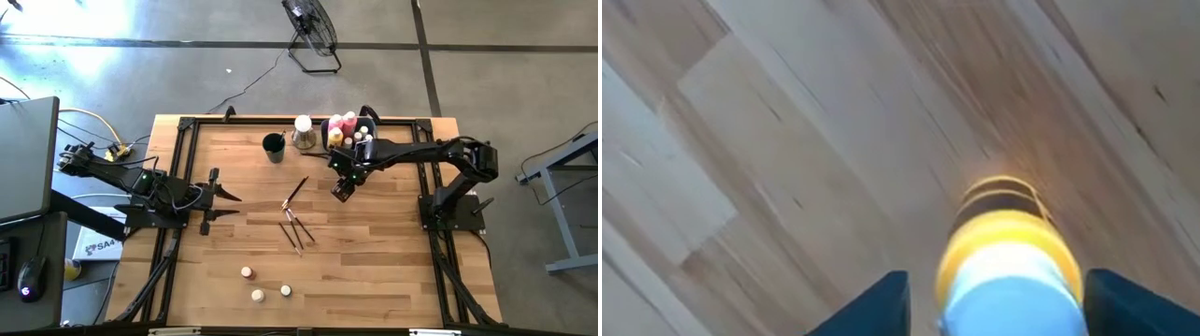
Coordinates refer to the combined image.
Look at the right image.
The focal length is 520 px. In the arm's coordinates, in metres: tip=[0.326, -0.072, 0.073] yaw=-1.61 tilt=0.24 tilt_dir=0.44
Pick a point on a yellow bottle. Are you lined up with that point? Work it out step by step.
Yellow bottle: pixel (1009, 296)
Where the gripper would land: (1009, 287)
Offset right in the picture ≈ 0.000 m
Offset up in the picture ≈ 0.004 m
Picture right, in the arm's axes = (cos(yaw), sin(yaw)) = (cos(-1.61), sin(-1.61)) = (-0.039, -0.999)
Picture up, in the arm's axes = (-sin(yaw), cos(yaw)) = (0.999, -0.039)
Move = offset right × picture right + offset up × picture up = 0.000 × (-0.039, -0.999) + 0.004 × (0.999, -0.039) = (0.004, 0.000) m
Target = tip + move = (0.326, -0.072) + (0.004, 0.000) = (0.330, -0.072) m
Distance to move = √(0.004² + 0.000²) = 0.004 m
Lined up (within 0.02 m)? 0.004 < 0.02, so yes
